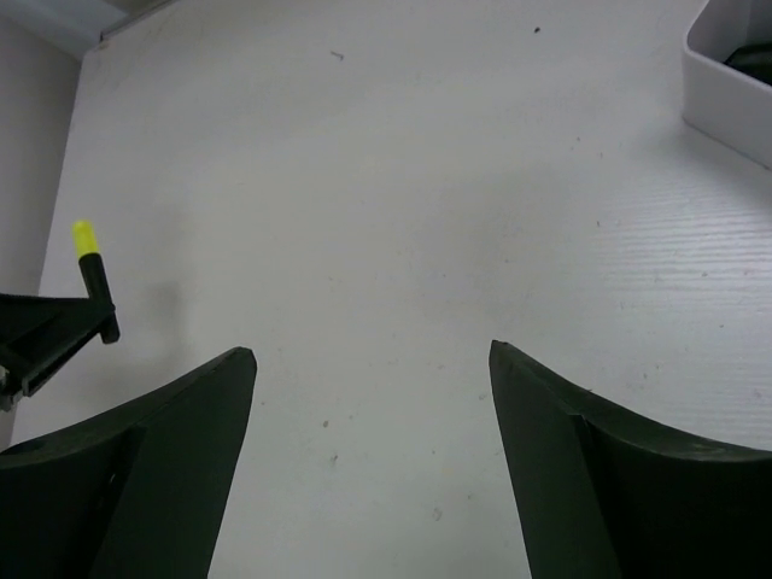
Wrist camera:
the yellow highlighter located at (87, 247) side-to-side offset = left 24 cm
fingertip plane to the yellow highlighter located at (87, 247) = 19 cm
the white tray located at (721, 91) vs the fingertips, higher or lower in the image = higher
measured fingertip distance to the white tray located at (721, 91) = 21 cm
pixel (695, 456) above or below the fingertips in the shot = below
